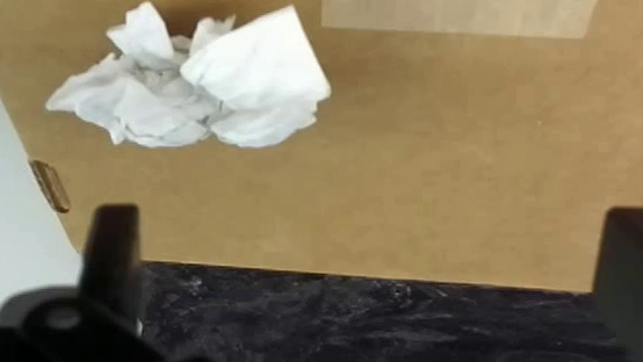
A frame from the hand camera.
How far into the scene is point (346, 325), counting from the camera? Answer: 60.4cm.
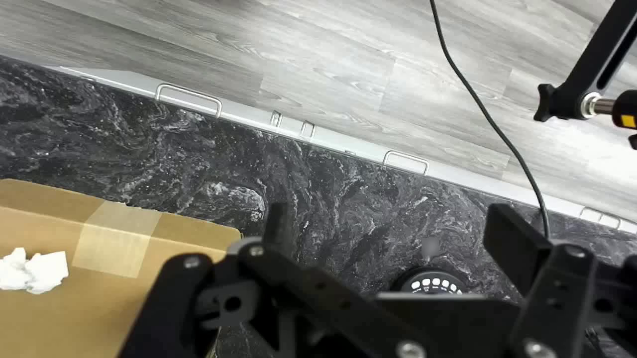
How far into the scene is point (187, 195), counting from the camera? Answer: 53.9cm.
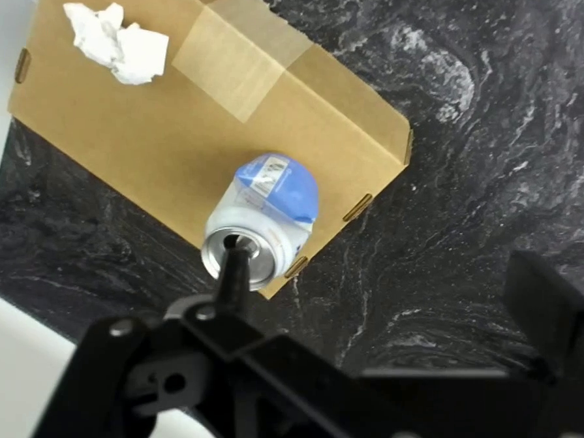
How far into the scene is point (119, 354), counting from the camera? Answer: 9.8cm.
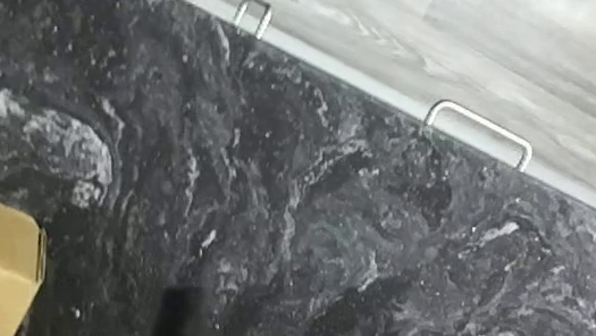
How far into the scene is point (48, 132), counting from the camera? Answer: 49.1cm.
